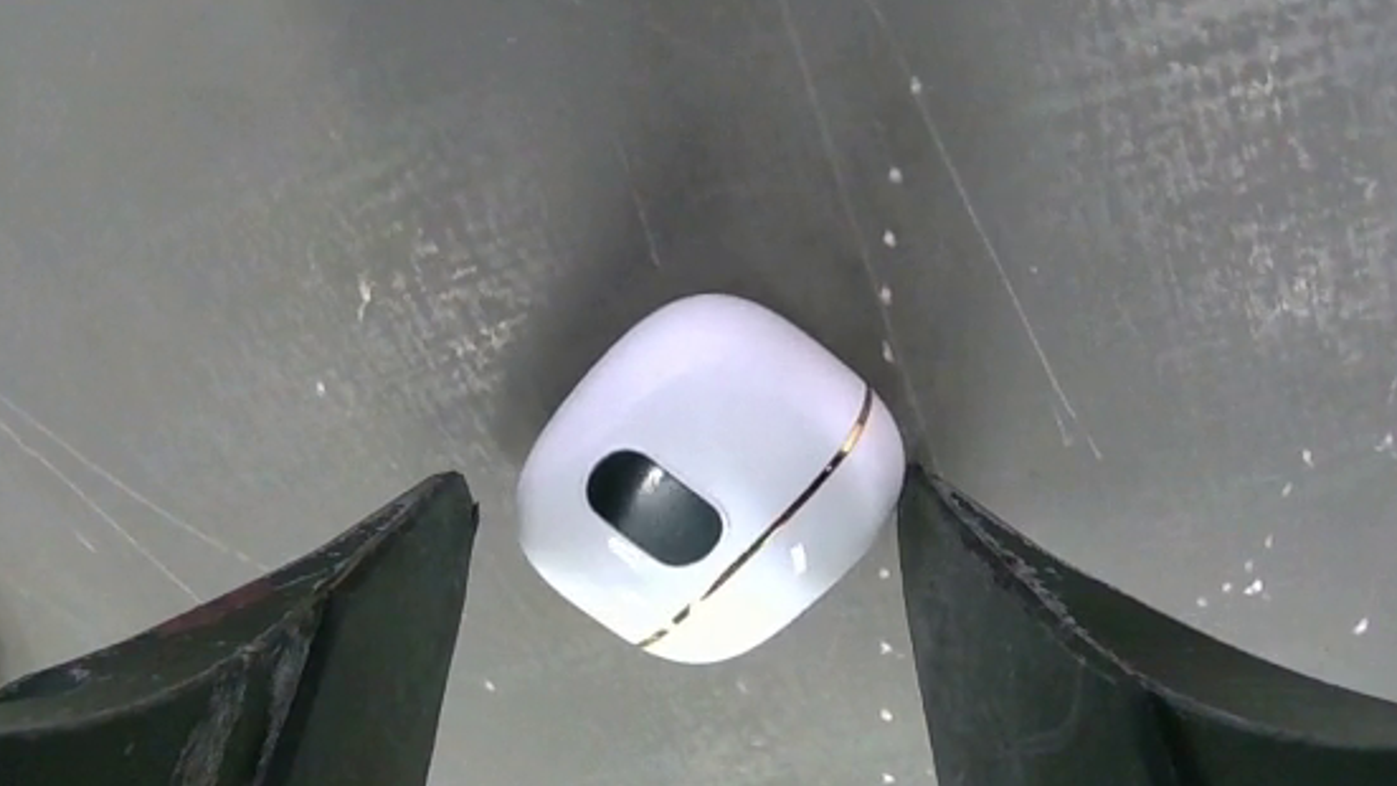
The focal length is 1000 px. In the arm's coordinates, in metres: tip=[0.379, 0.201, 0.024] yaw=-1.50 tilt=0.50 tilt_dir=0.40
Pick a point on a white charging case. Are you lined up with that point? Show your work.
White charging case: pixel (713, 477)
Spot straight below the gripper: (684, 492)
Gap right in the picture ≈ 0.006 m
Gap up in the picture ≈ 0.012 m
Picture right, in the arm's axes = (cos(yaw), sin(yaw)) = (cos(-1.50), sin(-1.50)) = (0.071, -0.997)
Picture up, in the arm's axes = (-sin(yaw), cos(yaw)) = (0.997, 0.071)
Move = gap right × picture right + gap up × picture up = 0.006 × (0.071, -0.997) + 0.012 × (0.997, 0.071) = (0.012, -0.005) m
Goal = tip + move = (0.379, 0.201) + (0.012, -0.005) = (0.391, 0.196) m
Distance to move = √(0.012² + (-0.005)²) = 0.013 m
Lined up (within 0.02 m)? 0.013 < 0.02, so yes
